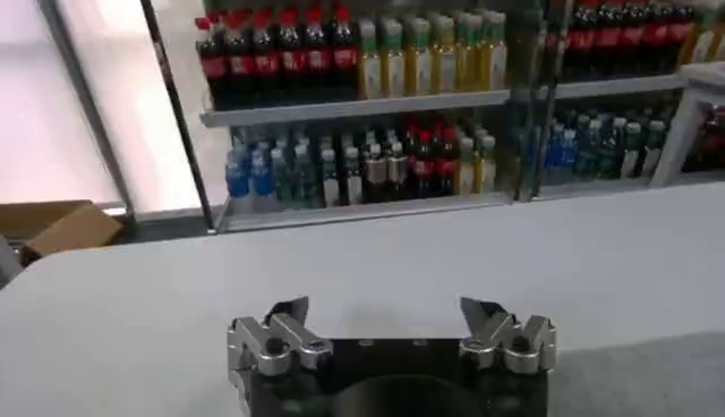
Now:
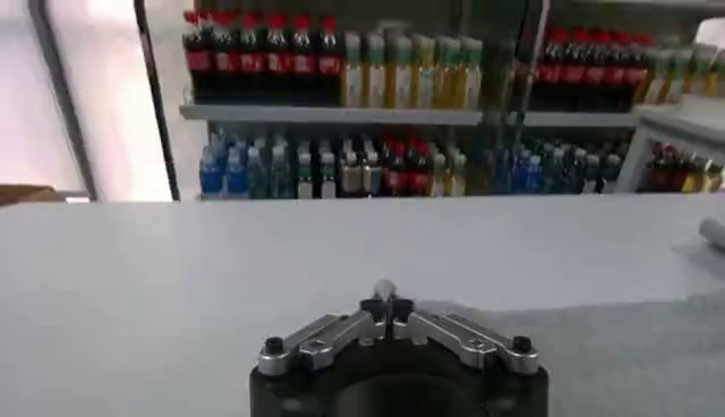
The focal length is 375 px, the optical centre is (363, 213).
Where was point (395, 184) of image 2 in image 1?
[422, 173]
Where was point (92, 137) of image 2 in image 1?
[121, 149]
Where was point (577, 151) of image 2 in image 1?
[615, 120]
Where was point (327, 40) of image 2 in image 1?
[341, 30]
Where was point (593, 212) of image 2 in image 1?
[650, 212]
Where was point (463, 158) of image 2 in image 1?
[492, 139]
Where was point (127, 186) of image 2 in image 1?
[158, 196]
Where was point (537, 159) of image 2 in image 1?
[572, 133]
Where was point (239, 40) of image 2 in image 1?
[252, 41]
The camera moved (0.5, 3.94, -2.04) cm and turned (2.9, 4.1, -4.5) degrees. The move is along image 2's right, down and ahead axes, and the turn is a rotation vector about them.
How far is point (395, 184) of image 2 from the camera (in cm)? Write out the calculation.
Same point in image 1: (422, 173)
Lens distortion: small
Without the rotation = (422, 173) rotated by (-2.9, -4.1, 4.5) degrees = (397, 196)
Disparity in y = 196 - 184 = 12 px
Pixels from centre = 196 - 213 = -17 px
Depth = (focal length × move down - pixels from centre × move ahead) / disparity = (375 × 3.94 - (-17) × (-2.04)) / 12 = (1477.5 - 34.68) / 12 = 1442.82 / 12 = 120.2 cm
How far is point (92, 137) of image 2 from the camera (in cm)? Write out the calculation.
Same point in image 1: (121, 149)
Lens distortion: small
Without the rotation = (121, 149) rotated by (-2.9, -4.1, 4.5) degrees = (89, 145)
Disparity in y = 145 - 137 = 8 px, too small to triangulate
Estimated depth ≈ 166.0 cm
